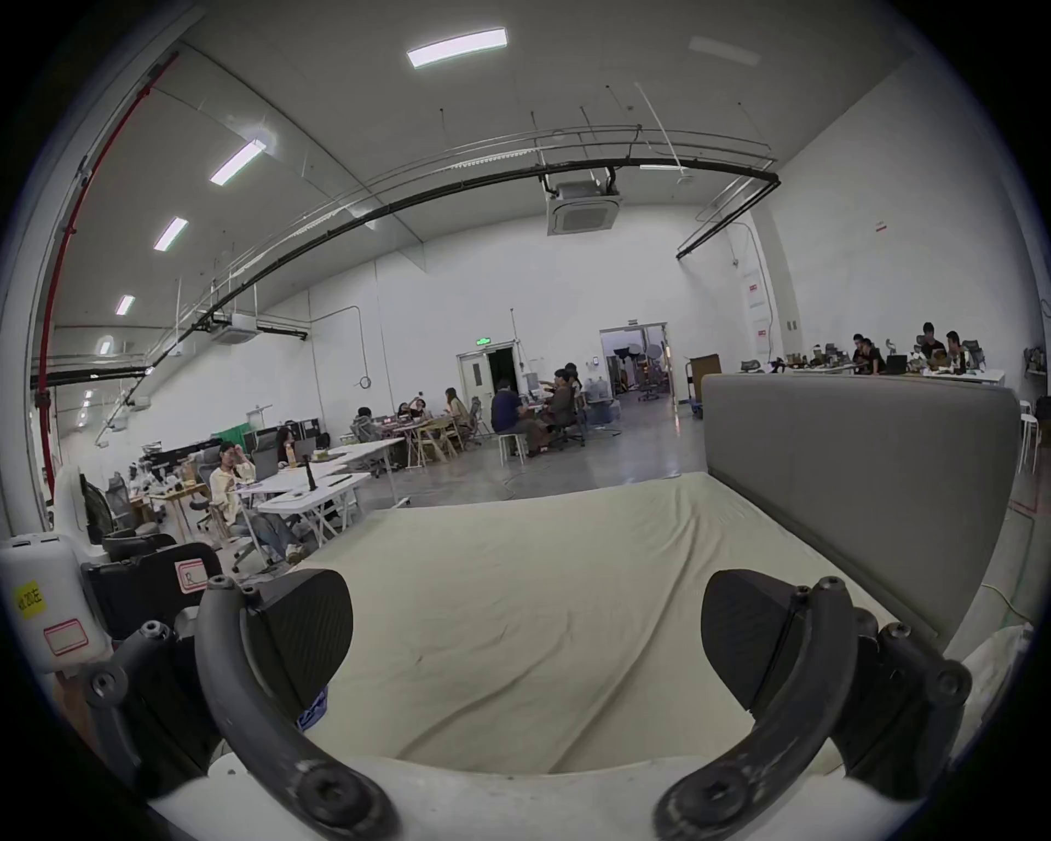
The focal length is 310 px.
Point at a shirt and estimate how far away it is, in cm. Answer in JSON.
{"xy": [505, 401], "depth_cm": 426.9}
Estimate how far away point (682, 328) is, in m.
6.806
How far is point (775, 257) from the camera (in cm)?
506.8
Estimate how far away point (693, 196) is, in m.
5.674
